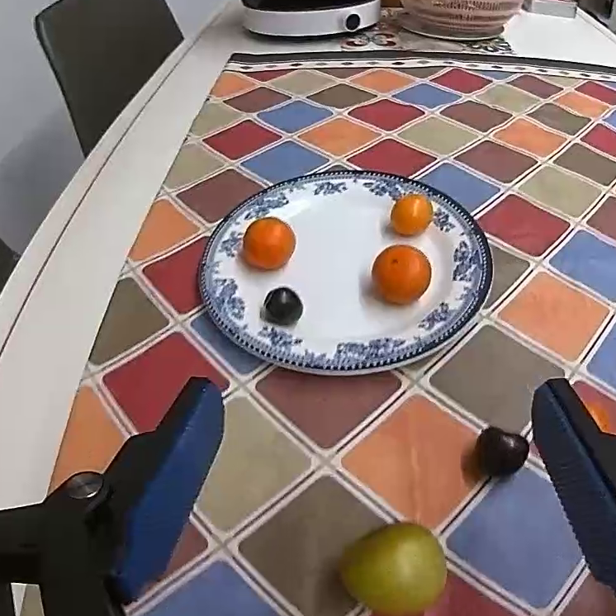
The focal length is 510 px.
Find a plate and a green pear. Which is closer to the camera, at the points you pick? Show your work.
Plate: at (466, 287), depth ~ 35.3 cm
Green pear: at (394, 570), depth ~ 18.2 cm
Compare the depths: 18.2 < 35.3
Answer: green pear
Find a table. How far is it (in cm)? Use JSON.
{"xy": [111, 155], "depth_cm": 50.9}
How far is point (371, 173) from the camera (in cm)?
45.4
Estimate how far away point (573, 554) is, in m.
0.221
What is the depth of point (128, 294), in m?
0.355
